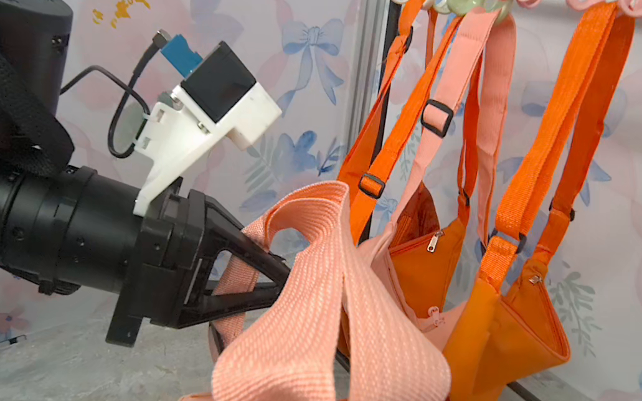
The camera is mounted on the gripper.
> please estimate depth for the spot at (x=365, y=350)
104 millimeters
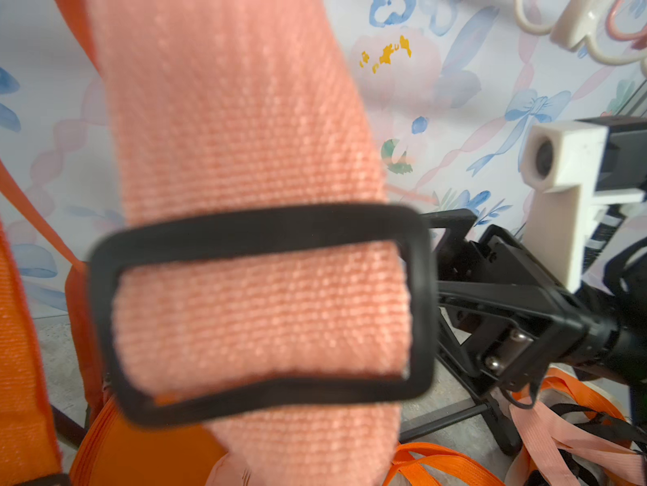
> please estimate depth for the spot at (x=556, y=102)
488 millimeters
